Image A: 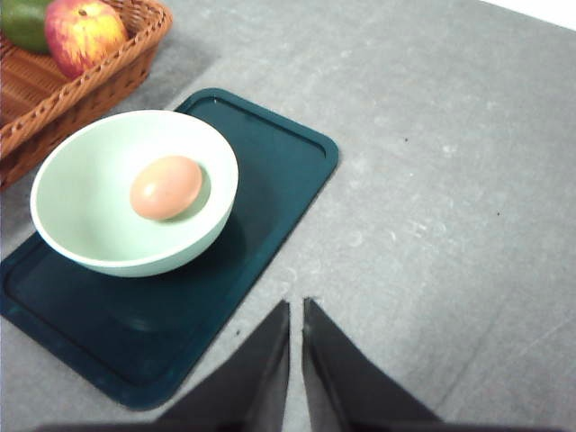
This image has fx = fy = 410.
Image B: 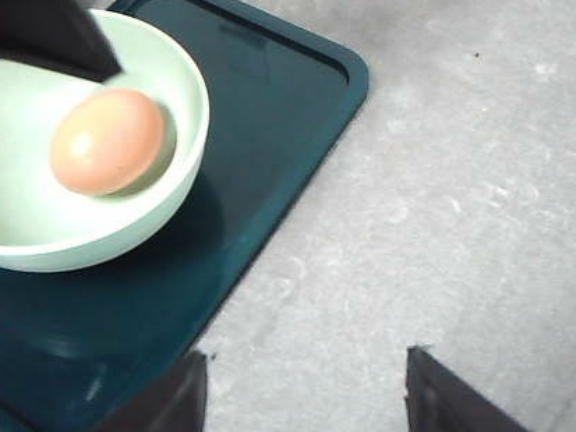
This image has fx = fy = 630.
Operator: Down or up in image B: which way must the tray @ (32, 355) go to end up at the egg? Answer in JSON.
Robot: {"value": "up"}
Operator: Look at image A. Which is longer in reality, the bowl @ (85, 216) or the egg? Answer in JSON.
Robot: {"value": "bowl"}
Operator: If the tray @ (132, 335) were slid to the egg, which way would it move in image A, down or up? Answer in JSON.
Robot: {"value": "up"}
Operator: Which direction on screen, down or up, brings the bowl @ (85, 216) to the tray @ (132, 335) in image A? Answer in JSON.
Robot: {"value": "down"}
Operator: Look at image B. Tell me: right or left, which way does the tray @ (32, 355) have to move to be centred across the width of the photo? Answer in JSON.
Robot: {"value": "right"}
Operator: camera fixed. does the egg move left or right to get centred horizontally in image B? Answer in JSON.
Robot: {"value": "right"}
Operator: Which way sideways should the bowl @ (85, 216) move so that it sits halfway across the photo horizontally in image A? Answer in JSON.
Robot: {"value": "right"}
